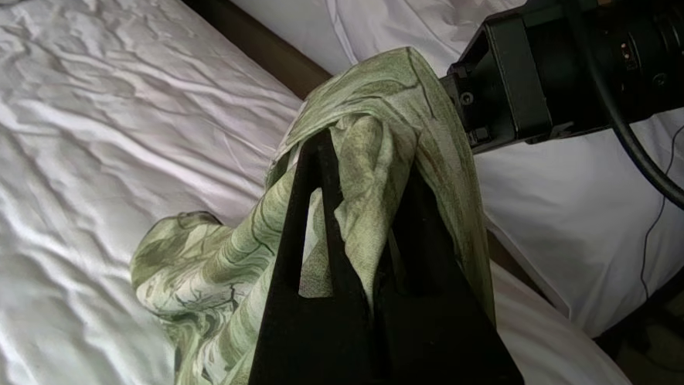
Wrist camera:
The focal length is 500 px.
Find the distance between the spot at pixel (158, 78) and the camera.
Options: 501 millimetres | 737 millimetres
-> 737 millimetres
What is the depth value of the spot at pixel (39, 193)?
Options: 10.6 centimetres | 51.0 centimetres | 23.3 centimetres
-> 51.0 centimetres
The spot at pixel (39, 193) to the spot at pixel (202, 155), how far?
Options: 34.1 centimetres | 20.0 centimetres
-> 20.0 centimetres
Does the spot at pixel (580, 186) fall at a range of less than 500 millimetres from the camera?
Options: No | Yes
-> No
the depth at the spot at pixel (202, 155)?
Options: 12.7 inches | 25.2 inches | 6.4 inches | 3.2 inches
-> 25.2 inches
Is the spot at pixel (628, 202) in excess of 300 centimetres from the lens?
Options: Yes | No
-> No
